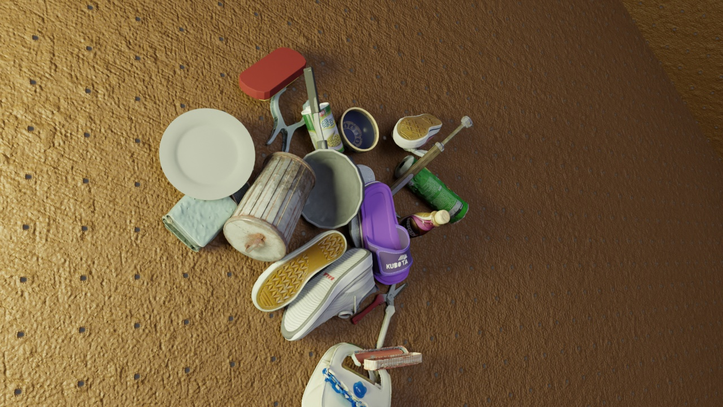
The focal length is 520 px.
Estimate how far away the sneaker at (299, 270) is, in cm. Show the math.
Edge pixels: (256, 307), (338, 231)
True size across the view ~ 24.0 cm
Apparent size = sqrt((338 - 256)**2 + (307 - 231)**2) = 112 px
Distance from the camera = focal length * true size / apparent size = 520 * 24.0 / 112 = 111.4 cm
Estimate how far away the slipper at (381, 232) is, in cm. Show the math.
Edge pixels: (365, 185), (402, 280)
True size across the view ~ 23.5 cm
Apparent size = sqrt((402 - 365)**2 + (280 - 185)**2) = 102 px
Distance from the camera = focal length * true size / apparent size = 520 * 23.5 / 102 = 119.8 cm
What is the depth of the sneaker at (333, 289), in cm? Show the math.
Edge pixels: (281, 334), (372, 261)
True size across the view ~ 25.5 cm
Apparent size = sqrt((372 - 281)**2 + (334 - 261)**2) = 117 px
Distance from the camera = focal length * true size / apparent size = 520 * 25.5 / 117 = 113.3 cm
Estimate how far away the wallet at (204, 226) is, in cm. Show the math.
Edge pixels: (183, 243), (230, 196)
True size across the view ~ 13.1 cm
Apparent size = sqrt((230 - 183)**2 + (243 - 196)**2) = 66 px
Distance from the camera = focal length * true size / apparent size = 520 * 13.1 / 66 = 103.2 cm
